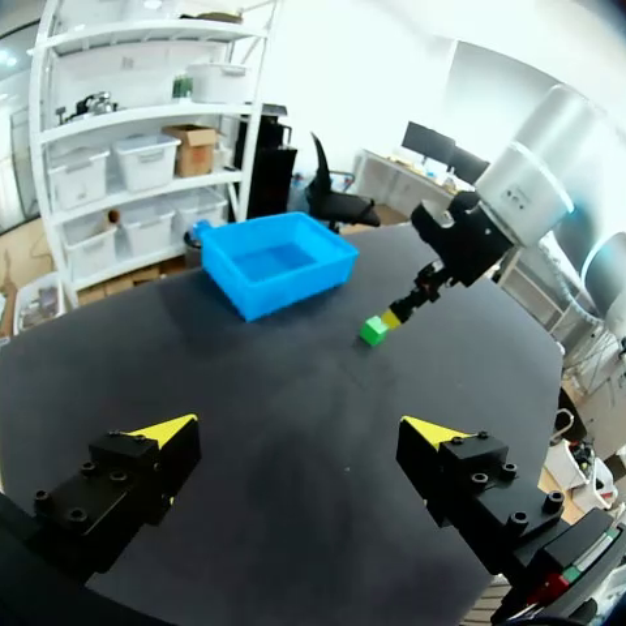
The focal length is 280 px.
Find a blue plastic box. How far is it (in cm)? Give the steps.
Pixel: (274, 261)
Edges: (209, 273), (356, 257)
Apparent size = √((356 − 209)² + (273 − 257)²) = 148 px
Real size ≈ 25.0 cm
Distance = focal length × real size / apparent size = 280 × 25.0 / 148 = 47.3 cm
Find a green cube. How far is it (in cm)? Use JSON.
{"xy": [374, 329], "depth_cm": 40.2}
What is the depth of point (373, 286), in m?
0.537
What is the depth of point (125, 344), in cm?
31.8
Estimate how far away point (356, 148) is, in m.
2.376
